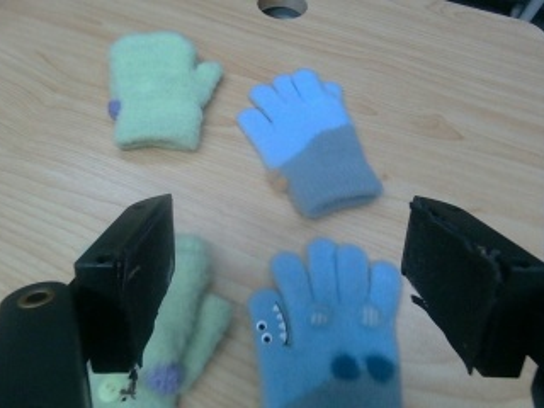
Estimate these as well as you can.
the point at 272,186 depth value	25.0 centimeters
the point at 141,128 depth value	24.9 centimeters
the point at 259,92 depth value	29.0 centimeters
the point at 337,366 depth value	18.6 centimeters
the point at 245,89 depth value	30.0 centimeters
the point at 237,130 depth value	27.6 centimeters
